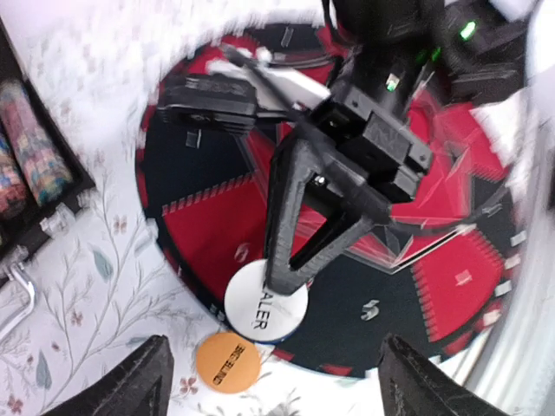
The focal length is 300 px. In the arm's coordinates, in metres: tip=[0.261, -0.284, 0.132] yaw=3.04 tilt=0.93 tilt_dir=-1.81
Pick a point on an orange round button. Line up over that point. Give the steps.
Orange round button: at (228, 359)
Spot straight below the gripper: (246, 347)
Error right in the picture ≈ -0.013 m
Error up in the picture ≈ -0.009 m
Picture right, in the arm's axes = (cos(yaw), sin(yaw)) = (cos(3.04), sin(3.04)) = (-0.995, 0.101)
Picture up, in the arm's axes = (-sin(yaw), cos(yaw)) = (-0.101, -0.995)
Move = error right · picture right + error up · picture up = -0.013 · (-0.995, 0.101) + (-0.009) · (-0.101, -0.995) = (0.014, 0.008) m
Goal = tip + move = (0.261, -0.284) + (0.014, 0.008) = (0.275, -0.276) m
Length of the move = √(0.014² + 0.008²) = 0.016 m
Lined up already (within 0.02 m)? 0.016 < 0.02, so yes
